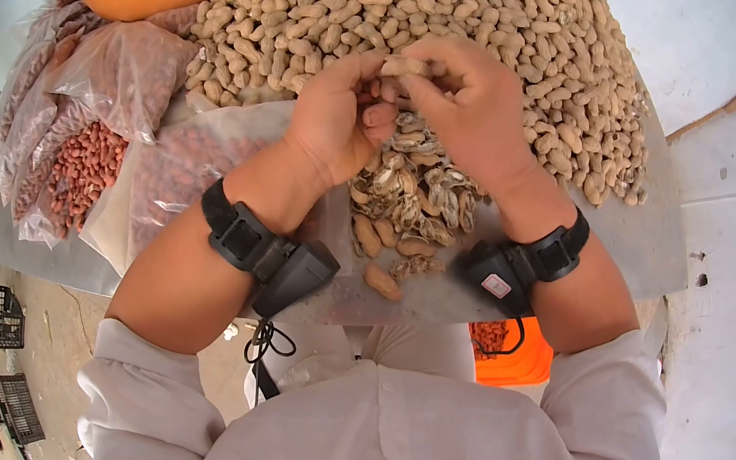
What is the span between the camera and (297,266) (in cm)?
20.3

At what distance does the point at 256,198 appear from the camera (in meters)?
0.187

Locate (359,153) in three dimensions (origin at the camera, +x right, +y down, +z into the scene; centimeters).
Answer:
(-0.7, -5.9, 22.7)

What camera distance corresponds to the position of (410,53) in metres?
0.182

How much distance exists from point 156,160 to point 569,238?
14.71 inches

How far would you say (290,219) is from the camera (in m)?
0.212

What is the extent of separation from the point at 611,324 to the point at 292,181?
27.5 cm

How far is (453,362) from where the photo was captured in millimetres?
455

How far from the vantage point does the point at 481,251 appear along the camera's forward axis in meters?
0.227

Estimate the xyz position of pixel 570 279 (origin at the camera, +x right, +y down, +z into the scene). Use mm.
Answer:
(155, 38, 190)

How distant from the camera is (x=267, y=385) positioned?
44.7cm

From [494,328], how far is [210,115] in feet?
3.463

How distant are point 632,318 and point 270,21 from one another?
44.6 cm

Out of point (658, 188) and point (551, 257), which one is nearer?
point (551, 257)

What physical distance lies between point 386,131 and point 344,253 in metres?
0.105

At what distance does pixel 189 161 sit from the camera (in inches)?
9.60

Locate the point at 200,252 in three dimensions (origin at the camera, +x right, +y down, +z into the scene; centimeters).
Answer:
(-11.3, 1.5, 17.9)

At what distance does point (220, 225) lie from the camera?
0.182 metres

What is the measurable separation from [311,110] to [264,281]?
12.4 cm
